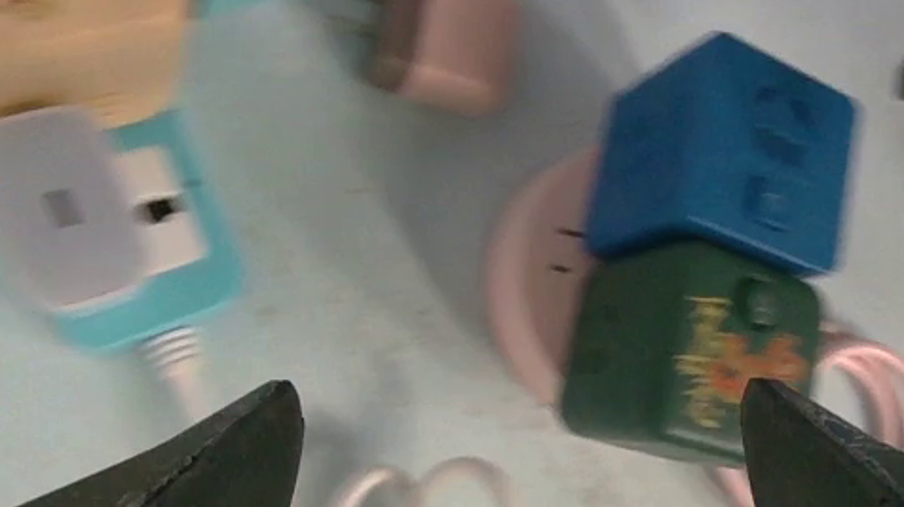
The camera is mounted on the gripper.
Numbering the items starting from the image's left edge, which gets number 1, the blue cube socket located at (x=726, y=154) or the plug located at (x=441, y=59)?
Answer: the plug
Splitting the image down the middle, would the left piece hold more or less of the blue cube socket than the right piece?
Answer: less
